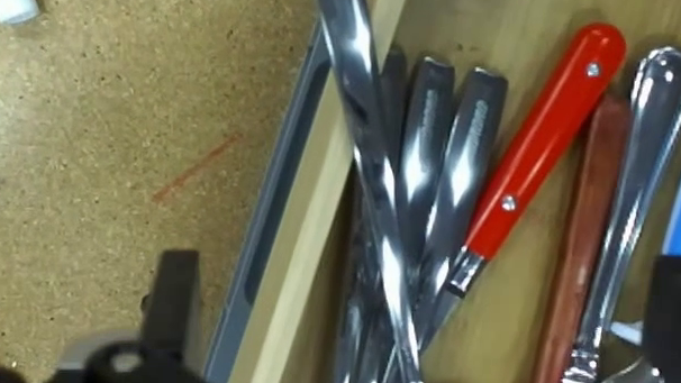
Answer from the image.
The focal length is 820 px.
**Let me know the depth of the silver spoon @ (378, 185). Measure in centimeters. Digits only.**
23

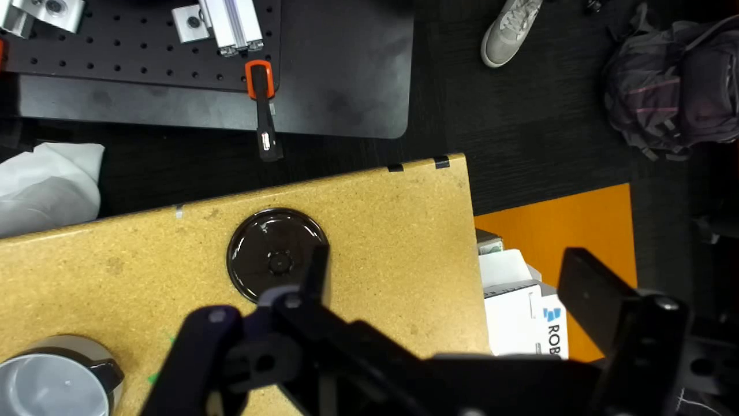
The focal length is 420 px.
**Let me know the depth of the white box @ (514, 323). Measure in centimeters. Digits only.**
75

